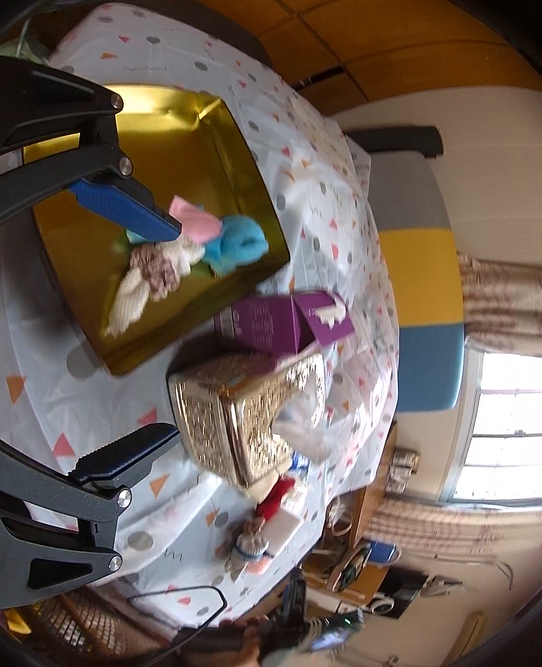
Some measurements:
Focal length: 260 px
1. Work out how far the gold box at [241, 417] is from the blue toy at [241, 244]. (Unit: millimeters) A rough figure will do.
About 170 mm
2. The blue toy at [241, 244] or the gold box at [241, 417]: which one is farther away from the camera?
The blue toy
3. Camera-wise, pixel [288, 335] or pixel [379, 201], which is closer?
Pixel [288, 335]
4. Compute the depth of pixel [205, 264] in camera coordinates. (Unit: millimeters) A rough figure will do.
About 298 mm
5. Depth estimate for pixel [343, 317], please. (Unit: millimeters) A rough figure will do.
About 283 mm
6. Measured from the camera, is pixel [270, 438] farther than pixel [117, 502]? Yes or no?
Yes
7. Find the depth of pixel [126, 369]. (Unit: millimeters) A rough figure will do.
About 181 mm
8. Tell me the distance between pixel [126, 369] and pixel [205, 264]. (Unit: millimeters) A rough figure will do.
About 165 mm
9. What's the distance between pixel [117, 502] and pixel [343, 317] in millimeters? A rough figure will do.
About 278 mm
